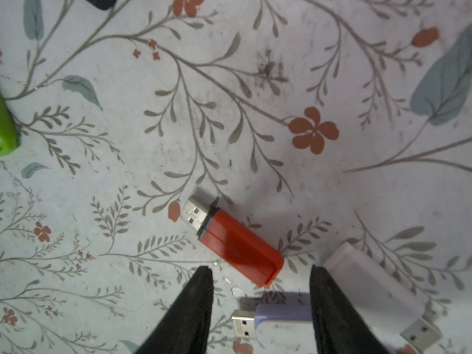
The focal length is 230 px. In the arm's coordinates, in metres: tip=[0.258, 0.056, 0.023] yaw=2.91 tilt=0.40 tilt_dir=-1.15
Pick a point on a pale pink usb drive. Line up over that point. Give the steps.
Pale pink usb drive: pixel (377, 286)
Where the gripper would land: (266, 270)
Offset right in the picture ≈ 0.045 m
Offset up in the picture ≈ 0.002 m
Picture right, in the arm's axes = (cos(yaw), sin(yaw)) = (cos(2.91), sin(2.91)) = (-0.973, 0.230)
Picture up, in the arm's axes = (-sin(yaw), cos(yaw)) = (-0.230, -0.973)
Move = offset right · picture right + offset up · picture up = 0.045 · (-0.973, 0.230) + 0.002 · (-0.230, -0.973) = (-0.044, 0.008) m
Goal = tip + move = (0.258, 0.056) + (-0.044, 0.008) = (0.214, 0.064) m
Distance to move = √((-0.044)² + 0.008²) = 0.045 m
Lined up before moving (within 0.02 m)? 0.045 ≥ 0.02, so no
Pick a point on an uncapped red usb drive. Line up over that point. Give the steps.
Uncapped red usb drive: pixel (237, 245)
Where the gripper would land: (266, 270)
Offset right in the picture ≈ -0.014 m
Offset up in the picture ≈ 0.010 m
Picture right, in the arm's axes = (cos(yaw), sin(yaw)) = (cos(2.91), sin(2.91)) = (-0.973, 0.230)
Picture up, in the arm's axes = (-sin(yaw), cos(yaw)) = (-0.230, -0.973)
Move = offset right · picture right + offset up · picture up = -0.014 · (-0.973, 0.230) + 0.010 · (-0.230, -0.973) = (0.011, -0.013) m
Goal = tip + move = (0.258, 0.056) + (0.011, -0.013) = (0.269, 0.043) m
Distance to move = √(0.011² + (-0.013)²) = 0.017 m
Lined up before moving (within 0.02 m)? 0.017 < 0.02, so yes
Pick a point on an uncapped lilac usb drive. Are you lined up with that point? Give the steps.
Uncapped lilac usb drive: pixel (278, 312)
Where the gripper would land: (266, 270)
Offset right in the picture ≈ 0.005 m
Offset up in the picture ≈ -0.020 m
Picture right, in the arm's axes = (cos(yaw), sin(yaw)) = (cos(2.91), sin(2.91)) = (-0.973, 0.230)
Picture up, in the arm's axes = (-sin(yaw), cos(yaw)) = (-0.230, -0.973)
Move = offset right · picture right + offset up · picture up = 0.005 · (-0.973, 0.230) + (-0.020) · (-0.230, -0.973) = (0.000, 0.021) m
Goal = tip + move = (0.258, 0.056) + (0.000, 0.021) = (0.258, 0.077) m
Distance to move = √(0.000² + 0.021²) = 0.021 m
Lined up (within 0.02 m)? 0.021 ≥ 0.02, so no
